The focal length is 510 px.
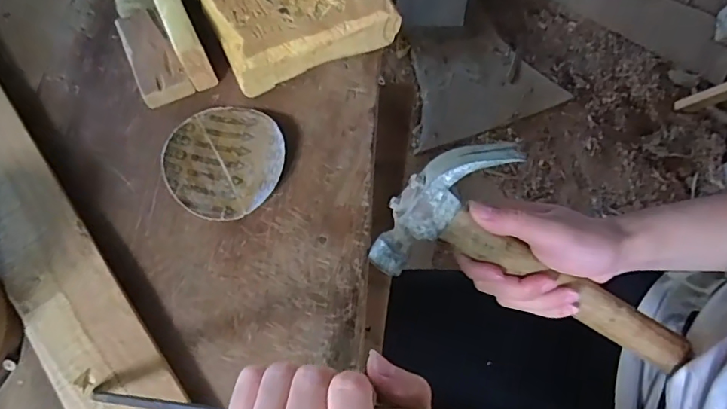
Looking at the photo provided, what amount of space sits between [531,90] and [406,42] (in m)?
0.34

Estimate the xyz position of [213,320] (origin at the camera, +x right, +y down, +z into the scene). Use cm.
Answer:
(-10.2, 7.9, 34.4)

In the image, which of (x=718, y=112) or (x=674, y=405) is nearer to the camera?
(x=674, y=405)

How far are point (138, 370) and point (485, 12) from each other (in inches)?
47.88

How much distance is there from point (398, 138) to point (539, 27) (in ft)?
3.30

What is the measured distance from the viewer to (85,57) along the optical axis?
1.372 ft

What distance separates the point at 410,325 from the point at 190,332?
25.8cm

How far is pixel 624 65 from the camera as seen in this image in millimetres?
1277

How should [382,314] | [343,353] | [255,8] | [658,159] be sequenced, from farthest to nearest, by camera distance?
[658,159]
[382,314]
[255,8]
[343,353]

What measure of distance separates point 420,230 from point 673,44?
1.25m

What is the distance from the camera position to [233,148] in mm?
390

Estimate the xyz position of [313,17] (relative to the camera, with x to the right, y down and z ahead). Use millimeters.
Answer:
(-38, -143, 386)

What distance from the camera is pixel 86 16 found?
43.6cm

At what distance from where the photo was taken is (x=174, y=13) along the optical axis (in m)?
0.37

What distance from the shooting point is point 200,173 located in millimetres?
379

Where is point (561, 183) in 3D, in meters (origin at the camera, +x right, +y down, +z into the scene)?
(0.463, -0.049, 1.182)

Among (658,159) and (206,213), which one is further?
(658,159)

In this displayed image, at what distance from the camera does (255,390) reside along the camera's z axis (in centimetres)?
24.4

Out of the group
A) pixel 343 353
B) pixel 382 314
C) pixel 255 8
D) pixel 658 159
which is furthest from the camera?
pixel 658 159

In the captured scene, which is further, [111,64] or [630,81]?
[630,81]

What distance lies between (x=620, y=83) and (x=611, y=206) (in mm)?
330

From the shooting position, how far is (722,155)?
118.1 cm

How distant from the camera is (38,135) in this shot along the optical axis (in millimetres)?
393
